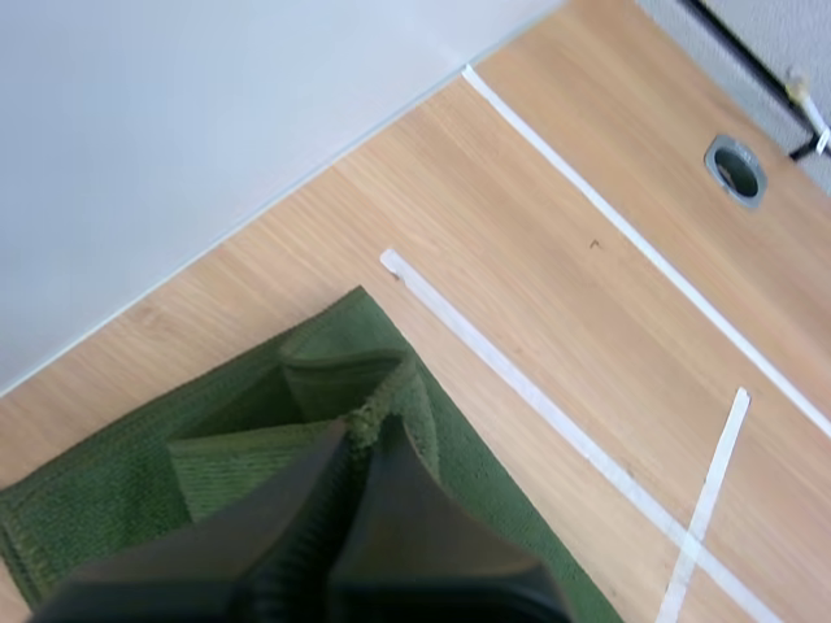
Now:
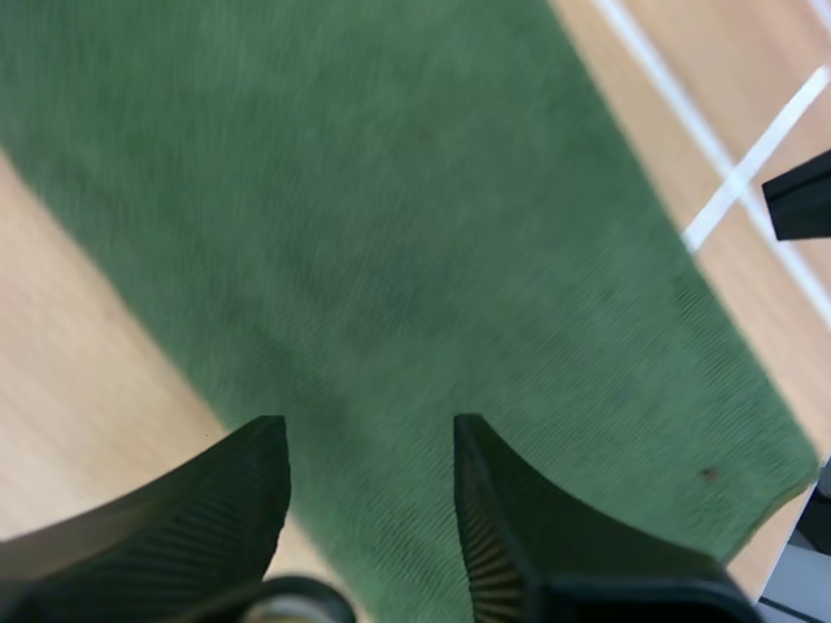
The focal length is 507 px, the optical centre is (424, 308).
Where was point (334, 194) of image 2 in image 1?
out of view
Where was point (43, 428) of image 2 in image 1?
out of view
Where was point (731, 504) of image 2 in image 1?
out of view
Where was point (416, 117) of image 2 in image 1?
out of view
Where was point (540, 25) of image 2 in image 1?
[491, 482]
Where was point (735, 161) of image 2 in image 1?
[687, 518]
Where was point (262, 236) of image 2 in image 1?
out of view
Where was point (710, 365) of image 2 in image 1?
out of view
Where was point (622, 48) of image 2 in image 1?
[566, 447]
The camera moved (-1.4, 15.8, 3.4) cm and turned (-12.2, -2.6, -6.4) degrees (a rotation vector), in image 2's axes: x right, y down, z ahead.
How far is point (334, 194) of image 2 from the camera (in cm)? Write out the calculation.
In image 1: out of view, so can't triangulate
Depth ≈ 17.2 cm
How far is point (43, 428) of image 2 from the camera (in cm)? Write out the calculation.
In image 1: out of view, so can't triangulate
Depth ≈ 14.5 cm
